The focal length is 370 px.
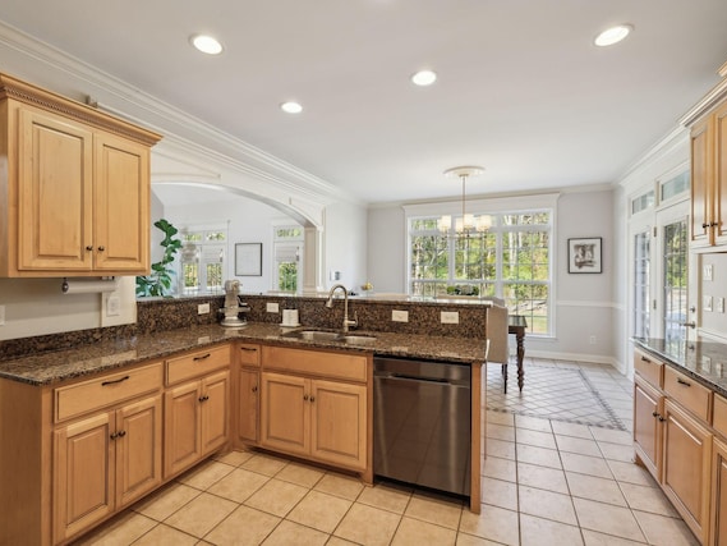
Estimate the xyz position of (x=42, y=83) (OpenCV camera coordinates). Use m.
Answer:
(-1.92, -1.13, 2.17)

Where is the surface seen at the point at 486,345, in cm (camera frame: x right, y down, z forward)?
(80, 48, 246)

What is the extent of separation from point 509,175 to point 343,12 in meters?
3.83

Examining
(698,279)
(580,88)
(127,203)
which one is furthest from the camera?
(698,279)

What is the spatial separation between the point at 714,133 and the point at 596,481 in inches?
88.6

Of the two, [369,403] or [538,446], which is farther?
[538,446]

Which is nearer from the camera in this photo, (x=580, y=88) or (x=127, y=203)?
(x=127, y=203)

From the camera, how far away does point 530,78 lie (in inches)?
101

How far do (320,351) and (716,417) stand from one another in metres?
2.01

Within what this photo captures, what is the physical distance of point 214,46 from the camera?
218cm

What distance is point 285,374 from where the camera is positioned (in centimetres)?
257

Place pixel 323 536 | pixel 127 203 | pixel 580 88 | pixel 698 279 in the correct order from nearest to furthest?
pixel 323 536
pixel 127 203
pixel 580 88
pixel 698 279

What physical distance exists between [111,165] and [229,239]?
5221 millimetres

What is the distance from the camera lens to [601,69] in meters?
2.47

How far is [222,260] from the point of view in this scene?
24.2 ft

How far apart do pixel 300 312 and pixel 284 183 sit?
6.97ft

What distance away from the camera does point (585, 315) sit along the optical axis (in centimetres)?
582

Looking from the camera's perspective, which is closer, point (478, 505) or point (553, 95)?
point (478, 505)

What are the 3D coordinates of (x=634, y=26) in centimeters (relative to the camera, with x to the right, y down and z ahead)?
(146, -133, 204)

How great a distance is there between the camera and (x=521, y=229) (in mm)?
6263

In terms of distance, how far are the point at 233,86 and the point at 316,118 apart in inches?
30.4

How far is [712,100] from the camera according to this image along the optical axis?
7.17ft

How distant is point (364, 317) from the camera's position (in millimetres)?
3007
